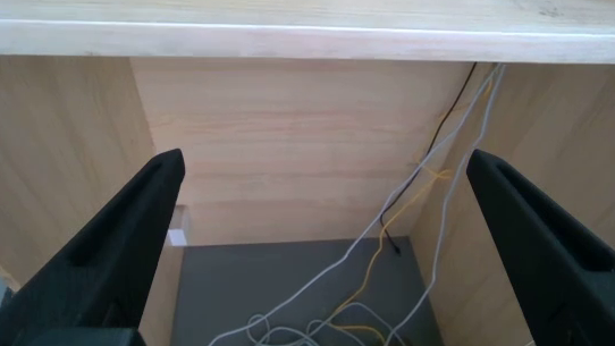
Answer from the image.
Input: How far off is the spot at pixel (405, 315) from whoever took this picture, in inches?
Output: approx. 42.2 inches
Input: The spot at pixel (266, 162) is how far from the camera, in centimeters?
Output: approx. 93.4 centimeters
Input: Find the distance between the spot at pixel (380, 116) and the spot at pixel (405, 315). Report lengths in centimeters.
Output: approx. 57.2 centimeters
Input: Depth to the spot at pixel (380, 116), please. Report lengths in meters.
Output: approx. 0.876 meters
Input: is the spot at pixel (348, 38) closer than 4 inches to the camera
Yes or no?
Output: no
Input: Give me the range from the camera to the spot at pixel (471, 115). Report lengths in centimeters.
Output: approx. 88.2 centimeters
